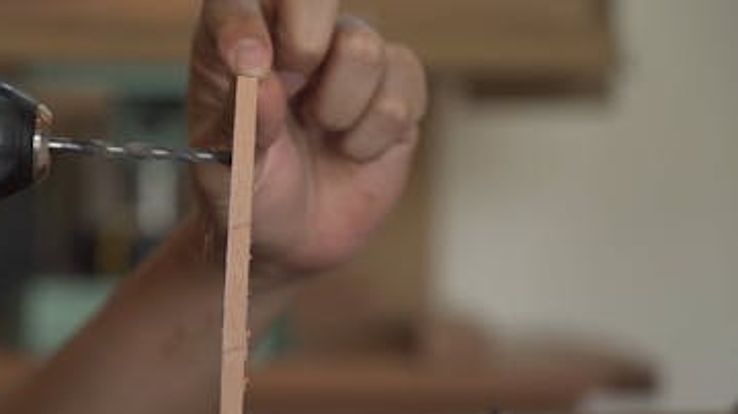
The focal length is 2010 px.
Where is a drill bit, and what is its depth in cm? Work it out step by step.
Location: (136, 150)
Endpoints: (48, 144), (230, 158)
Size in the image = √((230 − 48)² + (158 − 144)²) = 183 px
Actual size ≈ 6.9 cm
Distance from the camera = focal length × actual size ÷ size in the image = 2010 × 6.9 ÷ 183 = 75.8 cm
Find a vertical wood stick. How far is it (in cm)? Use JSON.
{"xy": [236, 302], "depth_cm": 67.3}
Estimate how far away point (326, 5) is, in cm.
78.4
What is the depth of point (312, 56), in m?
0.788
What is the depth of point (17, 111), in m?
0.722
